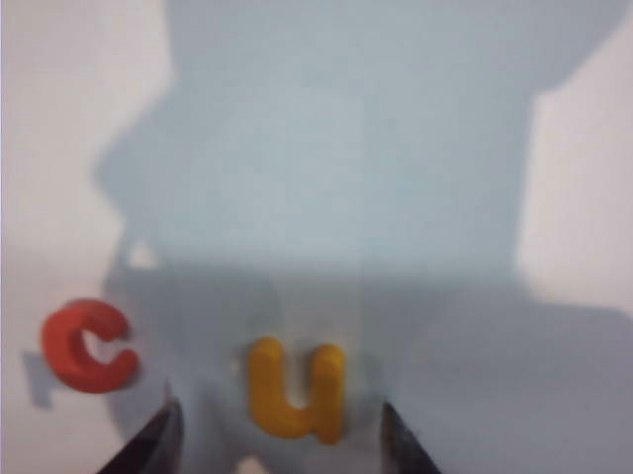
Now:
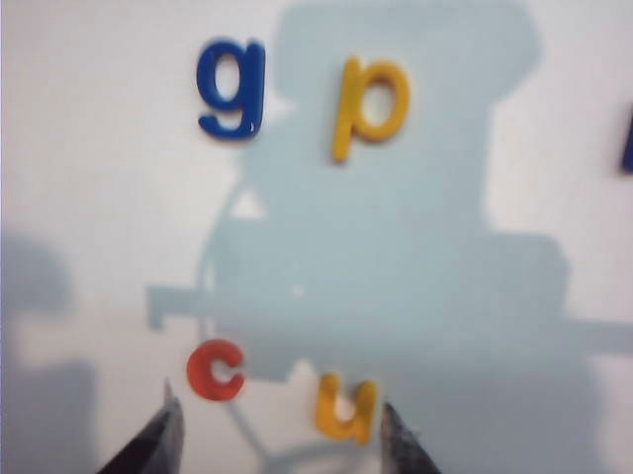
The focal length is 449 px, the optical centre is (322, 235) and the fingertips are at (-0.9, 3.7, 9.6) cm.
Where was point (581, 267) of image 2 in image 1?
out of view
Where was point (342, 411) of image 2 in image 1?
[293, 394]
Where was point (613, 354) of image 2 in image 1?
out of view
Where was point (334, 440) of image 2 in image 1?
[286, 438]
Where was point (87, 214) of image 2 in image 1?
out of view
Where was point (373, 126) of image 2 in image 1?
out of view
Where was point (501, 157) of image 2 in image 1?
out of view
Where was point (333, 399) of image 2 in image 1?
[277, 377]
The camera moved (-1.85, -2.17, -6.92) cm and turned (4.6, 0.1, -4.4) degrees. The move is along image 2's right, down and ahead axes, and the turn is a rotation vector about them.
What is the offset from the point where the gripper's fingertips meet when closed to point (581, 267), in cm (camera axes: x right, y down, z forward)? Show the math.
In image 1: out of view, so can't triangulate
Estimated depth ≈ 15.0 cm
Right of the camera = (x − centre x) × depth / focal length = (581 − 322) × 15.0 / 449 = 8.7 cm
Down from the camera = (y − centre y) × depth / focal length = (267 − 235) × 15.0 / 449 = 1.1 cm
Offset = (right, down, depth) − fingertips = (8.7, 1.1, 15.0) − (-0.9, 3.7, 9.6) = (9.6, -2.6, 5.4) cm
If I closed now, would that point be between the fingertips? no
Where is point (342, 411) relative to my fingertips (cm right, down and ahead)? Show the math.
In image 1: (293, 394)
Lens distortion: small
Without the rotation = (293, 394) rotated by (-4.6, -0.1, 4.4) degrees = (277, 433)
Disparity in x = 277 − 342 = -65 px
Pixels from centre = 277 − 322 = -45 px
Depth = (focal length × move right − pixels from centre × move ahead) / disparity = (449 × (-1.85) − (-45) × (-6.92)) / (-65) = (-830.65 − 311.4) / (-65) = -1142.05 / (-65) = 17.6 cm
Right of the camera = (x − centre x) × depth / focal length = (342 − 322) × 17.6 / 449 = 0.8 cm
Down from the camera = (y − centre y) × depth / focal length = (411 − 235) × 17.6 / 449 = 6.9 cm
Offset = (right, down, depth) − fingertips = (0.8, 6.9, 17.6) − (-0.9, 3.7, 9.6) = (1.7, 3.2, 8.0) cm
If I closed now, would that point be between the fingertips? no
